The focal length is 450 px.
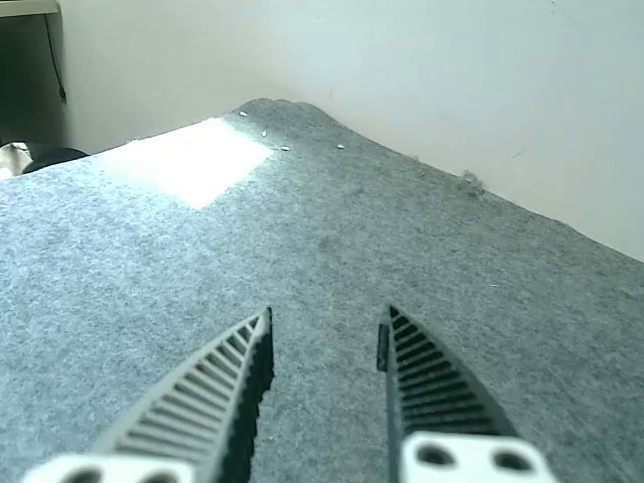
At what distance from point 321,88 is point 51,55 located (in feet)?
2.569

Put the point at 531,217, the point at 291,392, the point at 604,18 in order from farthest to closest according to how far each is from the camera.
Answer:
1. the point at 531,217
2. the point at 604,18
3. the point at 291,392

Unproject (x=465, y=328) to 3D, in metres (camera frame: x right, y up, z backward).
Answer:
(0.104, -0.061, -0.326)

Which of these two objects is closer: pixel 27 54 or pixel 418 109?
pixel 418 109

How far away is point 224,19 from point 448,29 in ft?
1.096

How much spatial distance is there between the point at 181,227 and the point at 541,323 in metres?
0.293

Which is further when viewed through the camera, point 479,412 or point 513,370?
point 513,370

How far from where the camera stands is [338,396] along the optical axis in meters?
0.268

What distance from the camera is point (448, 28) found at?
0.447m

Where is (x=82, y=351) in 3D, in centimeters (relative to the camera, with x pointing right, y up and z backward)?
(-14.3, -6.5, -27.3)

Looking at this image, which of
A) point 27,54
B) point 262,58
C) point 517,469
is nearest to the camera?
point 517,469

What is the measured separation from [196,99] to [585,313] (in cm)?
64.0

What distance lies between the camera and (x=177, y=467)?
2.85 inches

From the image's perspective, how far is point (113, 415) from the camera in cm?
24.4

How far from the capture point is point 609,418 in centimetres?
28.1

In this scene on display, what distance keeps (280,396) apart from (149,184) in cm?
25.6

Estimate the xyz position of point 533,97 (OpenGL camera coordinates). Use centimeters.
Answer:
(19.9, 13.6, -42.5)

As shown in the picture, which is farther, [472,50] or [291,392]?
[472,50]

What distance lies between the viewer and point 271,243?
14.82 inches

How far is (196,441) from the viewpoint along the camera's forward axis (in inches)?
3.21

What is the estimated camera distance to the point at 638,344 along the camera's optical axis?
336 mm

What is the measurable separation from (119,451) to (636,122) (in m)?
0.450

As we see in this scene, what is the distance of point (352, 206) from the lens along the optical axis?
0.435 meters
